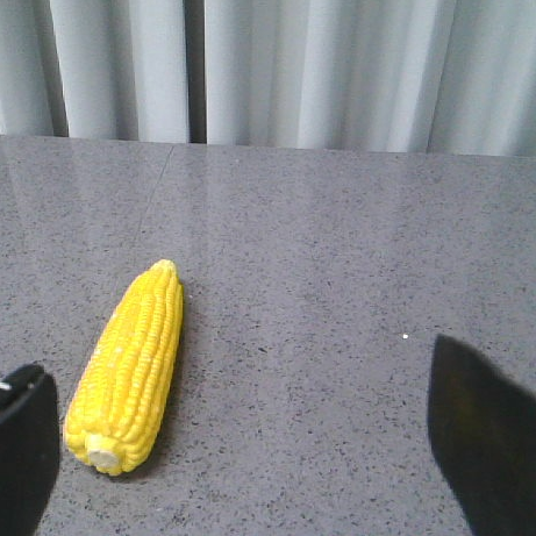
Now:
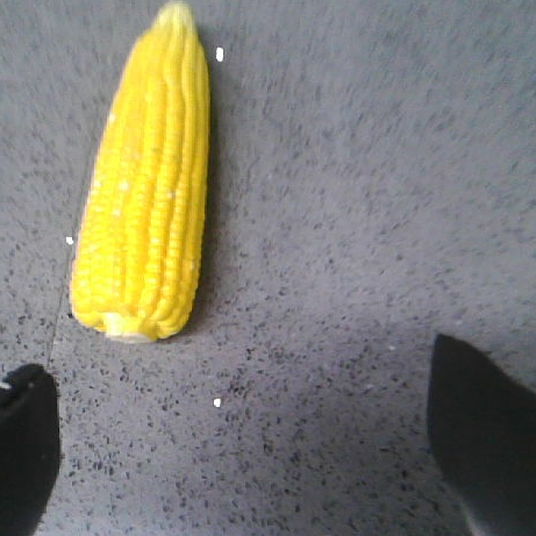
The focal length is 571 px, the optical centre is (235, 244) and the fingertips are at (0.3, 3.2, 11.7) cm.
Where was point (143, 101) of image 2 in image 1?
[138, 305]
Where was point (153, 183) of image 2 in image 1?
[139, 350]
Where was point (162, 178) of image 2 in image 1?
[145, 349]
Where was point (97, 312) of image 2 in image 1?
[84, 431]
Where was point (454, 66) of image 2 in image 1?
[350, 316]
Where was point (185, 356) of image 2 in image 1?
[140, 493]
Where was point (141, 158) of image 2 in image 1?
[132, 336]
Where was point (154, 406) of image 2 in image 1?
[109, 529]
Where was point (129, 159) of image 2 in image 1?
[124, 335]
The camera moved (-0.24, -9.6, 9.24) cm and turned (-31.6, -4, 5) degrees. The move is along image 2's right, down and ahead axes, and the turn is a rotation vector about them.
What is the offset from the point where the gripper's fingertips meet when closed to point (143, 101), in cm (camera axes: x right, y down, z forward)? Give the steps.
Same point in image 1: (138, 305)
Lens distortion: small
Corrected for the turn = (138, 305) rotated by (31.6, 4, -5) degrees = (163, -19)
Parallax in y = -19 - 101 = -120 px
Pixels from centre = -19 - 244 = -263 px
Depth = (focal length × move down - pixels from centre × move ahead) / parallax = (571 × (-9.6) - (-263) × 9.24) / (-120) = (-5481.6 - (-2430.12)) / (-120) = -3051.48 / (-120) = 25.4 cm
Right of the camera = (x - centre x) × depth / focal length = (143 - 235) × 25.4 / 571 = -4.1 cm
Down from the camera = (y - centre y) × depth / focal length = (101 - 244) × 25.4 / 571 = -6.4 cm
Offset = (right, down, depth) - fingertips = (-4.1, -6.4, 25.4) - (0.3, 3.2, 11.7) = (-4.4, -9.6, 13.7) cm
Is that point where the fingertips would close? no
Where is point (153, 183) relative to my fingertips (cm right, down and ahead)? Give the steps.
Same point in image 1: (139, 350)
Lens distortion: small
Corrected for the turn = (139, 350) rotated by (31.6, 4, -5) degrees = (172, 32)
Parallax in y = 32 - 183 = -151 px
Pixels from centre = 32 - 244 = -212 px
Depth = (focal length × move down - pixels from centre × move ahead) / parallax = (571 × (-9.6) - (-212) × 9.24) / (-151) = (-5481.6 - (-1958.88)) / (-151) = -3522.72 / (-151) = 23.3 cm
Right of the camera = (x - centre x) × depth / focal length = (153 - 235) × 23.3 / 571 = -3.3 cm
Down from the camera = (y - centre y) × depth / focal length = (183 - 244) × 23.3 / 571 = -2.5 cm
Offset = (right, down, depth) - fingertips = (-3.3, -2.5, 23.3) - (0.3, 3.2, 11.7) = (-3.6, -5.7, 11.6) cm
Is that point where the fingertips would close? no
